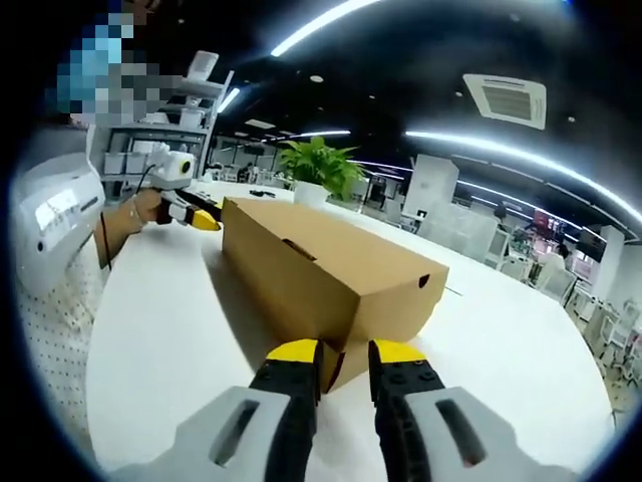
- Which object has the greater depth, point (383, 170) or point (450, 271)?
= point (383, 170)
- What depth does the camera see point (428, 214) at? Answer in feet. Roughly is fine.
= 4
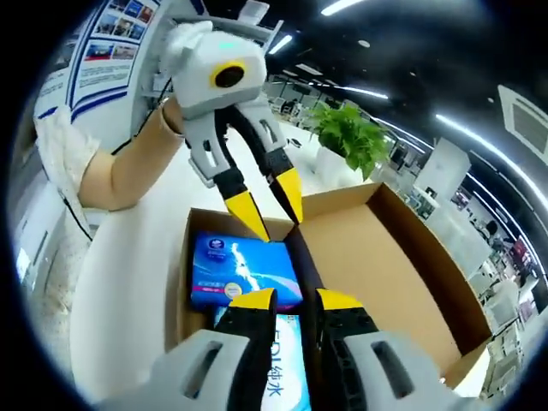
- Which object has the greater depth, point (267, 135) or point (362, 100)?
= point (362, 100)
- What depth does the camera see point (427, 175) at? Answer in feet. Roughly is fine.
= 14
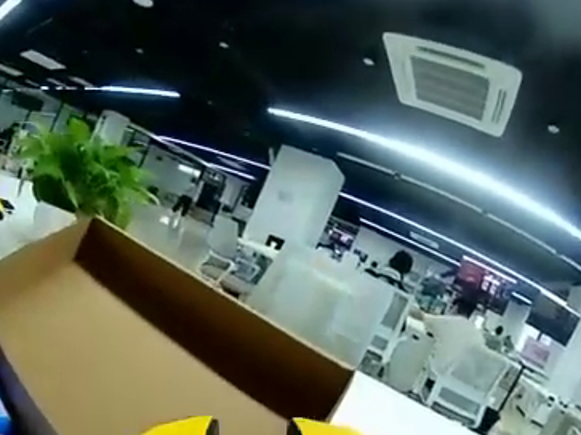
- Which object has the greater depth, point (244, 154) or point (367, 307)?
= point (244, 154)
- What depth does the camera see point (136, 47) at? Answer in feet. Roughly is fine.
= 12
